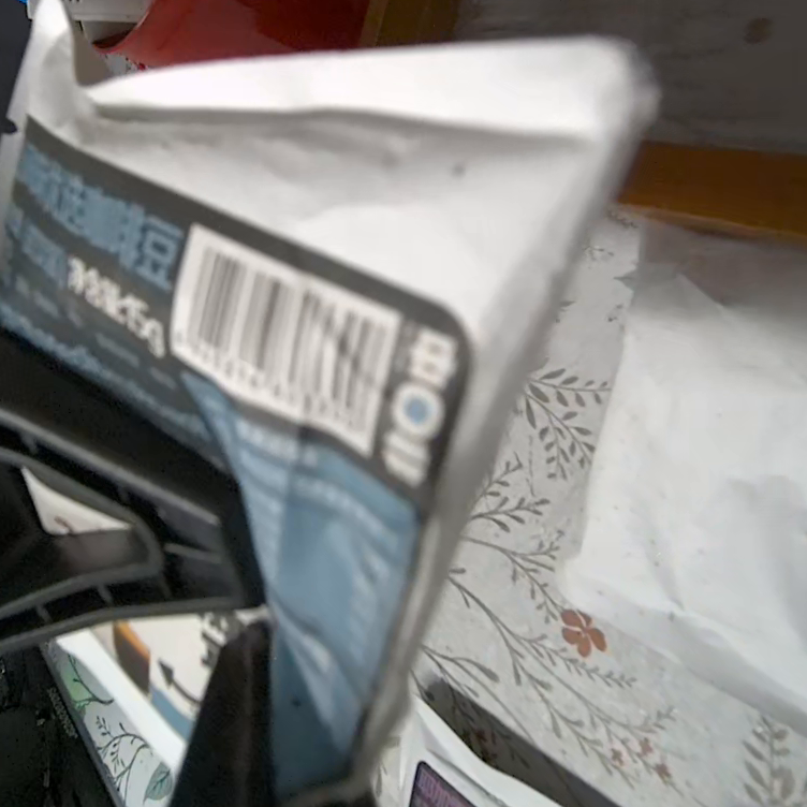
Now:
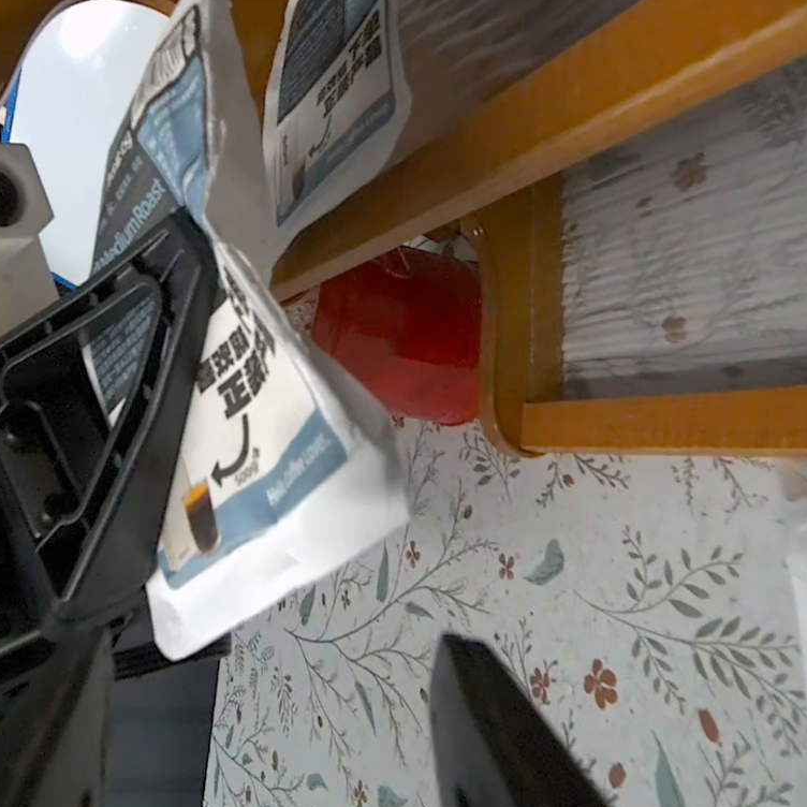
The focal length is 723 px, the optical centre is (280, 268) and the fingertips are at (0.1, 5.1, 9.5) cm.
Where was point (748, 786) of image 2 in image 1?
[509, 496]
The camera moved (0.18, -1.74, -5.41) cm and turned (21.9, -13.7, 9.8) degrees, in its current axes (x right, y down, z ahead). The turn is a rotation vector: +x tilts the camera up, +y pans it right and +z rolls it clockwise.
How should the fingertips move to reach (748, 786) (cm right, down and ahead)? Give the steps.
Same point in image 1: (509, 496)
Lens distortion: small
Without the rotation = (509, 496) rotated by (-21.9, 13.7, -9.8) degrees = (889, 844)
Parallax in x = 889 − 748 = 141 px
Pixels from centre = 889 − 280 = 609 px
Depth = (focal length × move right − pixels from centre × move ahead) / parallax = (723 × 0.18 − 609 × (-5.41)) / 141 = (130.14 − (-3294.69)) / 141 = 3424.83 / 141 = 24.3 cm
Right of the camera ≈ 15.8 cm
Down from the camera ≈ 16.3 cm
From the fingertips = (right, down, depth) − fingertips = (15.8, 16.3, 24.3) − (0.1, 5.1, 9.5) = (15.7, 11.2, 14.8) cm
Would the fingertips close on that exact spot? no
